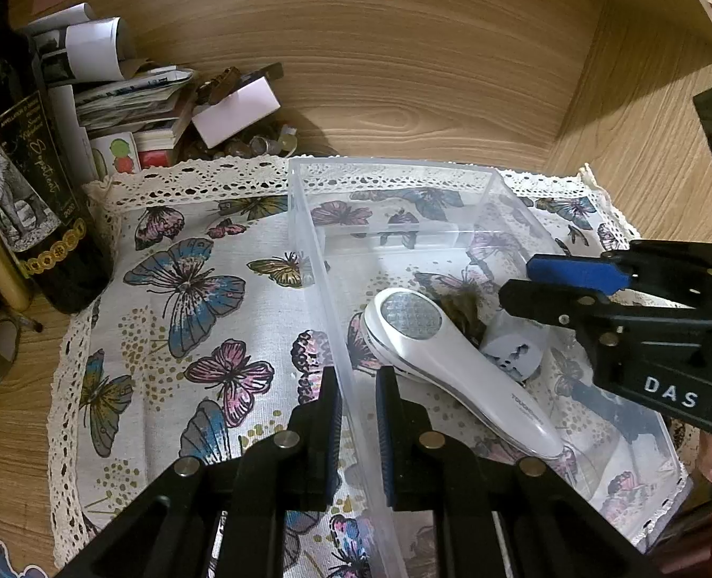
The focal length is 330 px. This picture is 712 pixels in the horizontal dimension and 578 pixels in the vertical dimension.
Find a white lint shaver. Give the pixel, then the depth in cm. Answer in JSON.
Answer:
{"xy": [445, 361], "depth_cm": 16.3}

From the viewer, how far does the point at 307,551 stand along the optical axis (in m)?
0.12

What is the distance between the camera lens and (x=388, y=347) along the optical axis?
0.17 m

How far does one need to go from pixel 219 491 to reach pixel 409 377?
0.14 metres

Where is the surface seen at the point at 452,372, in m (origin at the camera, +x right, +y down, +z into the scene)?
(0.050, 0.043, 0.162)

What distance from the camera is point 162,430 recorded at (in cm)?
14.3

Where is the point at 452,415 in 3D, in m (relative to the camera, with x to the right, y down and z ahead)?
(0.056, 0.074, 0.175)

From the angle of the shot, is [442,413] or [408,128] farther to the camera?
[408,128]

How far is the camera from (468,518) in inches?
1.94

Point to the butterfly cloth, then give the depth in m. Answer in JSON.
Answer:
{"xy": [174, 292], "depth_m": 0.199}

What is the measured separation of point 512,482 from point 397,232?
22.8 cm

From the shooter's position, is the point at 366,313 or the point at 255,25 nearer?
the point at 366,313

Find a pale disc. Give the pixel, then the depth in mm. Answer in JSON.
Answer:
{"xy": [517, 358], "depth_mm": 171}

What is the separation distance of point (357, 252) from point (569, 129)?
416mm

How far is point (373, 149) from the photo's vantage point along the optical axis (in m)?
0.38

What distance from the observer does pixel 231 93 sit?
0.22 meters

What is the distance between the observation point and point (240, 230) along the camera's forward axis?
0.800 ft

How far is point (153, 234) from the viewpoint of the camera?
0.23 meters

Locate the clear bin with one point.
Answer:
(328, 292)

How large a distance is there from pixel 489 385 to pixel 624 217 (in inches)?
14.01
